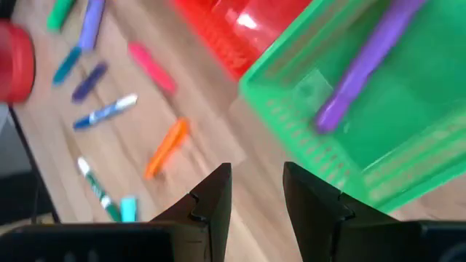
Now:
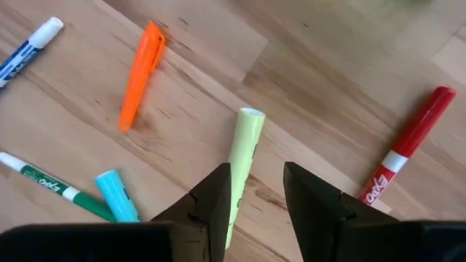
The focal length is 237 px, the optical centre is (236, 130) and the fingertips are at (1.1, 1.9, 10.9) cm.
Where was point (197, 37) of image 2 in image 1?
[205, 137]
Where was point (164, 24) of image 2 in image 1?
[189, 121]
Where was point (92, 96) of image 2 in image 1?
[139, 147]
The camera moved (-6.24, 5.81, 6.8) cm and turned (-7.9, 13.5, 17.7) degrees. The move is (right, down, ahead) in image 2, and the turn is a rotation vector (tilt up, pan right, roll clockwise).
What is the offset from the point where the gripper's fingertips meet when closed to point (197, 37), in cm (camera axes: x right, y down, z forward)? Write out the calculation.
In image 1: (205, 137)
Lens distortion: small
Corrected for the turn = (205, 137) rotated by (7.9, -13.5, -17.7) degrees = (145, 123)
Shift in y = 123 - 37 = 86 px
Pixels from centre = 123 - 130 = -7 px
Depth = (focal length * move down - pixels from centre * move ahead) / shift = (237 * 5.81 - (-7) * 6.8) / 86 = (1376.97 - (-47.6)) / 86 = 1424.57 / 86 = 16.6 cm
Right of the camera = (x - centre x) * depth / focal length = (197 - 236) * 16.6 / 237 = -2.7 cm
Down from the camera = (y - centre y) * depth / focal length = (37 - 130) * 16.6 / 237 = -6.5 cm
From the fingertips = (right, down, depth) - fingertips = (-2.7, -6.5, 16.6) - (1.1, 1.9, 10.9) = (-3.8, -8.4, 5.7) cm
Between the fingers? no
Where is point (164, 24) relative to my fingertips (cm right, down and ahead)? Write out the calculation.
In image 1: (189, 121)
Lens distortion: small
Corrected for the turn = (189, 121) rotated by (7.9, -13.5, -17.7) degrees = (121, 112)
Shift in y = 112 - 24 = 88 px
Pixels from centre = 112 - 130 = -18 px
Depth = (focal length * move down - pixels from centre * move ahead) / shift = (237 * 5.81 - (-18) * 6.8) / 88 = (1376.97 - (-122.4)) / 88 = 1499.37 / 88 = 17.0 cm
Right of the camera ~ -5.3 cm
Down from the camera ~ -7.7 cm
From the fingertips = (right, down, depth) - fingertips = (-5.3, -7.7, 17.0) - (1.1, 1.9, 10.9) = (-6.4, -9.6, 6.1) cm
Between the fingers? no
